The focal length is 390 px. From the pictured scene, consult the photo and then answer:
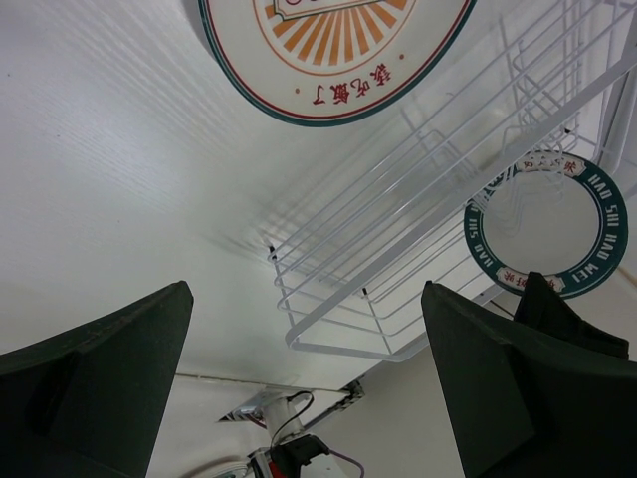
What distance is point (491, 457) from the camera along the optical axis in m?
0.090

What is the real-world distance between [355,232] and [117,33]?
0.323 meters

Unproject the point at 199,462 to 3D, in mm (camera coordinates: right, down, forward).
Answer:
(-287, 522, 904)

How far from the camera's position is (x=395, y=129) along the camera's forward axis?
1.231 feet

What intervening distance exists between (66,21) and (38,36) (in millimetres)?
16

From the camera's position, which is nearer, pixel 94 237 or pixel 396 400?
pixel 94 237

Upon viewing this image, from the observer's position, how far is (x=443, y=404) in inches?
41.57

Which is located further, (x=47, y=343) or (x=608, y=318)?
(x=608, y=318)

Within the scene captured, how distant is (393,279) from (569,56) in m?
0.374

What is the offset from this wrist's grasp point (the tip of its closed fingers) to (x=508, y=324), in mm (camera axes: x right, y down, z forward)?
(53, 3, -52)

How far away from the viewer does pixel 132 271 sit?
35.3cm

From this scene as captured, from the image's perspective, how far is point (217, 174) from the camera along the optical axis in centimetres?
31.8

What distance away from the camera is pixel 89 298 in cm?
35.4

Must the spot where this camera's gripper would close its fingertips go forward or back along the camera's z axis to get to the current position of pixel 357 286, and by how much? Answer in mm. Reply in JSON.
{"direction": "forward", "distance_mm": 175}

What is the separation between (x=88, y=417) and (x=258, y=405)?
751mm

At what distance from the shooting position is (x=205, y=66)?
9.76 inches

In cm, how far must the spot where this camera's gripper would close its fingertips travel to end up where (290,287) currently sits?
35.4

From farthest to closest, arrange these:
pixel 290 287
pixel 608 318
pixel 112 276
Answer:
1. pixel 608 318
2. pixel 290 287
3. pixel 112 276

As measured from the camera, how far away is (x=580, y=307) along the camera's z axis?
3.405ft

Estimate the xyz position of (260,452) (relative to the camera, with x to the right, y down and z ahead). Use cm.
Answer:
(-16.8, 57.5, 104.5)

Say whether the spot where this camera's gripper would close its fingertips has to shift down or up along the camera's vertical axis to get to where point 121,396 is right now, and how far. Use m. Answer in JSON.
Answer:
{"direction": "down", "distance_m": 0.021}

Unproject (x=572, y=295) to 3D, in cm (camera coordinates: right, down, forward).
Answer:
(30.8, 6.9, 47.5)

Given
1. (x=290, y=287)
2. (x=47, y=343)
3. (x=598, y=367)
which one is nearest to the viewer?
(x=598, y=367)

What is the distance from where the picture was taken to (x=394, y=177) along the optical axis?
431 mm

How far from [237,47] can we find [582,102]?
0.236 meters

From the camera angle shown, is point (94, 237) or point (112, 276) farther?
point (112, 276)

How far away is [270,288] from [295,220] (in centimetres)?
11.6
